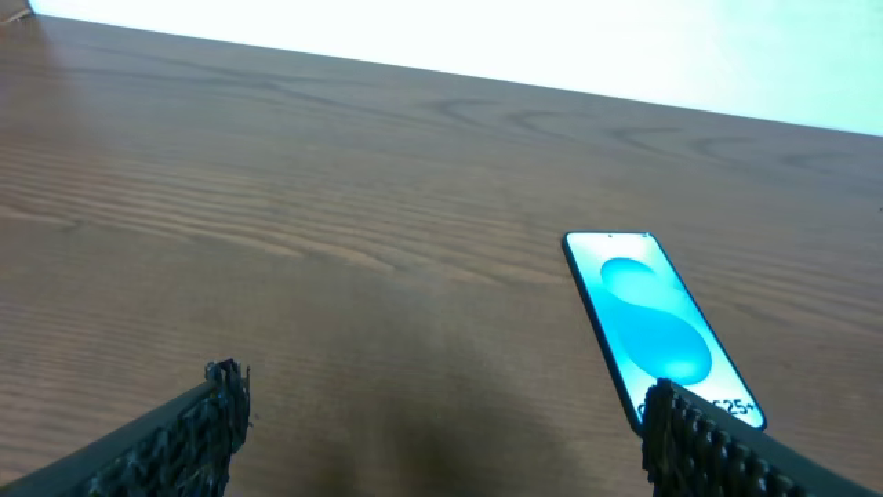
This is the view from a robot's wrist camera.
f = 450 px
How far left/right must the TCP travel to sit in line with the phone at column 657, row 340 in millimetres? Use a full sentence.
The left/right displacement of the phone at column 657, row 340 relative to the tool tip is 130 millimetres to the right.
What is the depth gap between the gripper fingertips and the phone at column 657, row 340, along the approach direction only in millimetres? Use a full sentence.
Measured along the approach axis, the fingertips are short of the phone at column 657, row 340 by 149 millimetres.
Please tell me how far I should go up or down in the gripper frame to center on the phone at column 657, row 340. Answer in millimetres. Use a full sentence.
The up/down move of the end effector in its own frame that lines it up with the phone at column 657, row 340 is 97 millimetres down.
